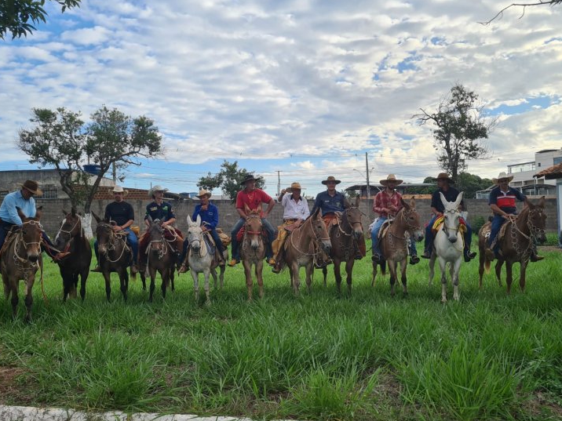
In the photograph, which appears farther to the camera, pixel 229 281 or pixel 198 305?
pixel 229 281

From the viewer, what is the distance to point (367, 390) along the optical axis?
4139 mm

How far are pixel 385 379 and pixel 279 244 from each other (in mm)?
6072

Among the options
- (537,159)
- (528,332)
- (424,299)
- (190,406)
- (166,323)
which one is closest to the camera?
(190,406)

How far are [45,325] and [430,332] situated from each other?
5903 millimetres

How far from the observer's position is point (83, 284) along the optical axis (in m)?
9.51

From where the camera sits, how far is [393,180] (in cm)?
1066

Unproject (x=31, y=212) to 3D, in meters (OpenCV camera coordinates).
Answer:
(-4.64, 0.05, 8.38)

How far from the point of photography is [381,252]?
10.1m

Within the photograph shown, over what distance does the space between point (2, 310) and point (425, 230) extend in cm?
903

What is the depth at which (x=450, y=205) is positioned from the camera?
29.0ft

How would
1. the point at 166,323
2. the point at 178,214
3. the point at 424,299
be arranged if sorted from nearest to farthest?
the point at 166,323 < the point at 424,299 < the point at 178,214

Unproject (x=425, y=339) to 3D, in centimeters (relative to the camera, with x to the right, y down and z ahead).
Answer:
(175, 157, 547)

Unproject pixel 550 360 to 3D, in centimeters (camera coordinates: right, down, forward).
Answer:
(279, 155, 467)

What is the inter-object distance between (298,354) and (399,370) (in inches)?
42.6

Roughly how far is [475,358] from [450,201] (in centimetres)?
589

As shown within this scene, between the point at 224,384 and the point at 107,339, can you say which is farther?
the point at 107,339

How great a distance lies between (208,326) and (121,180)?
101 ft

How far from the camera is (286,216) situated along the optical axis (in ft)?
36.5

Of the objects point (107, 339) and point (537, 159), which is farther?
point (537, 159)

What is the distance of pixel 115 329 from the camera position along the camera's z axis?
701cm

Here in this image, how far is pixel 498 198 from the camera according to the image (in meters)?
10.1

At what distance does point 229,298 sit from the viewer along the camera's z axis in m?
9.54
